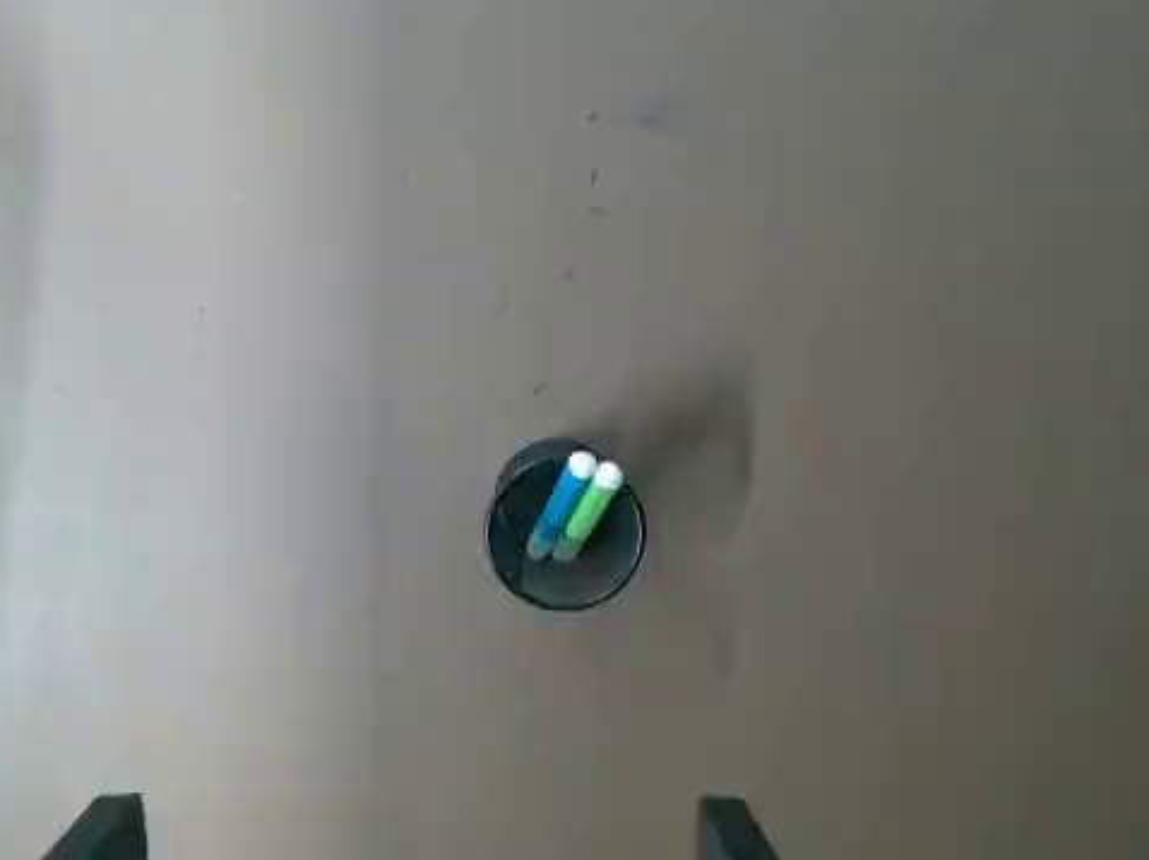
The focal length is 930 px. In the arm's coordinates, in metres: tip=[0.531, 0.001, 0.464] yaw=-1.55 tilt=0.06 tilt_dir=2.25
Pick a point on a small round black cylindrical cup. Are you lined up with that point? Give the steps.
Small round black cylindrical cup: pixel (532, 572)
Going straight down, the gripper lands at: (502, 456)
Offset right in the image ≈ 0.020 m
Offset up in the image ≈ -0.066 m
Image right, in the arm's axes = (cos(yaw), sin(yaw)) = (cos(-1.55), sin(-1.55)) = (0.021, -1.000)
Image up, in the arm's axes = (-sin(yaw), cos(yaw)) = (1.000, 0.021)
Move = offset right · image right + offset up · image up = 0.020 · (0.021, -1.000) + (-0.066) · (1.000, 0.021) = (-0.066, -0.021) m
Target = tip + move = (0.531, 0.001) + (-0.066, -0.021) = (0.465, -0.020) m
Distance to move = √((-0.066)² + (-0.021)²) = 0.069 m
Lined up (within 0.02 m)? 0.069 ≥ 0.02, so no
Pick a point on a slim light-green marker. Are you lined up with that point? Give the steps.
Slim light-green marker: pixel (585, 515)
Going straight down, the gripper lands at: (502, 456)
Offset right in the image ≈ 0.049 m
Offset up in the image ≈ -0.022 m
Image right, in the arm's axes = (cos(yaw), sin(yaw)) = (cos(-1.55), sin(-1.55)) = (0.021, -1.000)
Image up, in the arm's axes = (-sin(yaw), cos(yaw)) = (1.000, 0.021)
Move = offset right · image right + offset up · image up = 0.049 · (0.021, -1.000) + (-0.022) · (1.000, 0.021) = (-0.021, -0.049) m
Target = tip + move = (0.531, 0.001) + (-0.021, -0.049) = (0.510, -0.048) m
Distance to move = √((-0.021)² + (-0.049)²) = 0.053 m
Lined up (within 0.02 m)? 0.053 ≥ 0.02, so no
